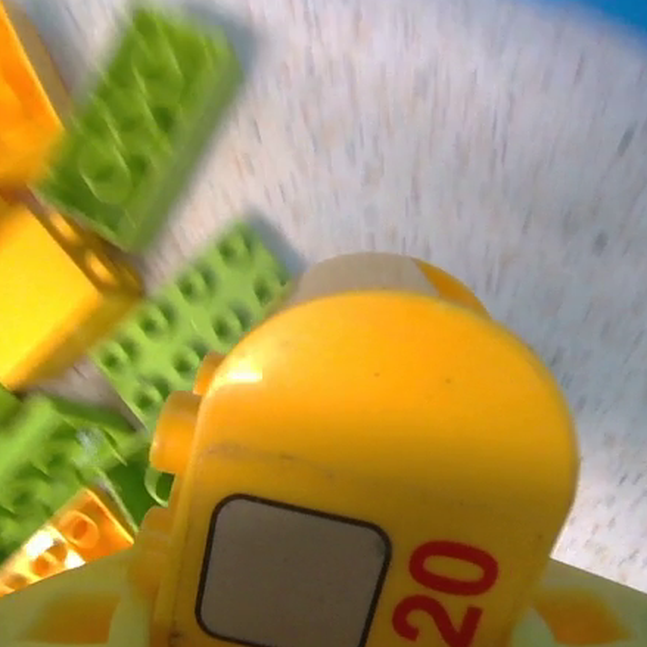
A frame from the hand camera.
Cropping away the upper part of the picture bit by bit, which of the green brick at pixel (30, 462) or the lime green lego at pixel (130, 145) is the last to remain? The green brick.
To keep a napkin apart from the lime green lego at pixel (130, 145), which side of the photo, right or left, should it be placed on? Right.
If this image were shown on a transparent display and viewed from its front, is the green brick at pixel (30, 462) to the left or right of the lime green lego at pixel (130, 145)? Left.
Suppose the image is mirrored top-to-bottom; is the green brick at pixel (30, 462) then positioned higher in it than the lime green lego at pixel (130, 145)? Yes.
